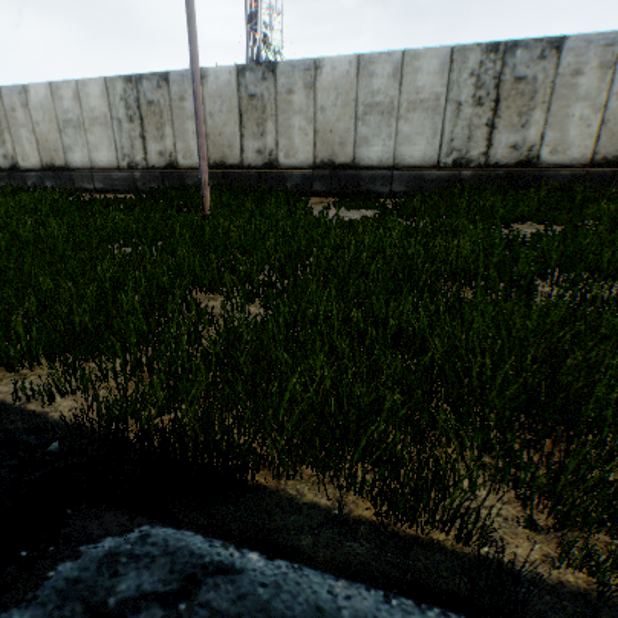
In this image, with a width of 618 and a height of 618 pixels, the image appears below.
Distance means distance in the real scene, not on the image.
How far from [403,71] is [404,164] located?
2.37 meters

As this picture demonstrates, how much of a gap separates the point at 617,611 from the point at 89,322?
579cm

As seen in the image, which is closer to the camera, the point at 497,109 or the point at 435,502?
the point at 435,502

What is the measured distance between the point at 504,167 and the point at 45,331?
13001 millimetres

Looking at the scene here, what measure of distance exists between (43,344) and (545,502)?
5453mm

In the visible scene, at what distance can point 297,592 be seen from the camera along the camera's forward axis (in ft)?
8.50

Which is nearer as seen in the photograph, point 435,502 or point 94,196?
point 435,502

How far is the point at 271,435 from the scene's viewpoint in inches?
162

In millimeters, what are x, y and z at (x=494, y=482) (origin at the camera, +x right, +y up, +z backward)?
(1337, -1288, -3668)

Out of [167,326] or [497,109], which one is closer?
[167,326]

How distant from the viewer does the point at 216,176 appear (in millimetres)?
17073

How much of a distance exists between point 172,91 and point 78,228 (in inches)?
302

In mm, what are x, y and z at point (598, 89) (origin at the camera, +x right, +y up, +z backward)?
(6885, 5195, -13791)

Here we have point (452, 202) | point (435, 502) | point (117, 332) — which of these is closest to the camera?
point (435, 502)

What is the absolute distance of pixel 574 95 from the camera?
13950 mm

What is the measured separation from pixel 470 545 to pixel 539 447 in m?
1.23

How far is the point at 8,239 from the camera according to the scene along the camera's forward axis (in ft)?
34.0

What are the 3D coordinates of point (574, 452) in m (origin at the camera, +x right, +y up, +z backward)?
(1.96, -1.10, -3.88)

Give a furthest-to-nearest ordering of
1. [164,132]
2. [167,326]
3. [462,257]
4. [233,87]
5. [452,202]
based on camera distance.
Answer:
1. [164,132]
2. [233,87]
3. [452,202]
4. [462,257]
5. [167,326]

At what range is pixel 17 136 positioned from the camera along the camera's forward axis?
736 inches

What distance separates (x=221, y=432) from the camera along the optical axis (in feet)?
13.7

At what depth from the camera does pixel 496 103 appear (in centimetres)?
1440

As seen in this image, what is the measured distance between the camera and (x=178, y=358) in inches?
200
